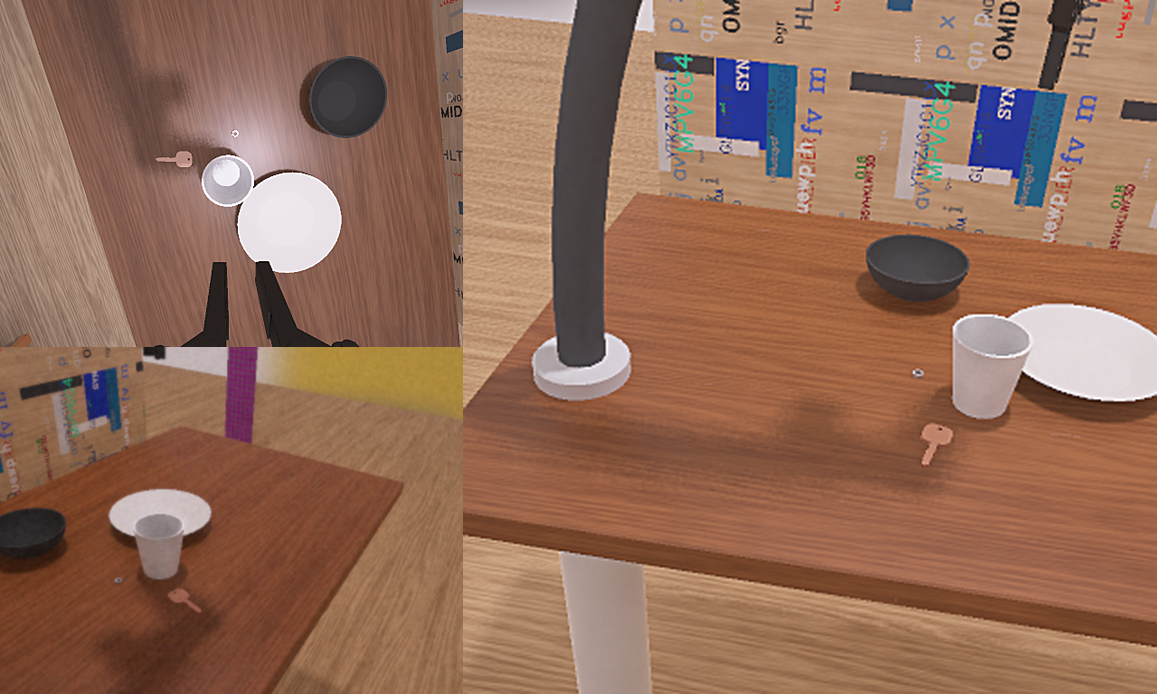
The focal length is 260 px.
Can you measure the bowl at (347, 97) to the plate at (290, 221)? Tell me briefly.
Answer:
Estimated: 22.8 cm.
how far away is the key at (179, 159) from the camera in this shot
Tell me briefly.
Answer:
I'd estimate 41.8 cm.
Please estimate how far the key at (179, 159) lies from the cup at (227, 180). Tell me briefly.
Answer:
I'd say 8.6 cm.
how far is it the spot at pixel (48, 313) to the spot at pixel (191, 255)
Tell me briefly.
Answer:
That's roughly 146.5 cm.
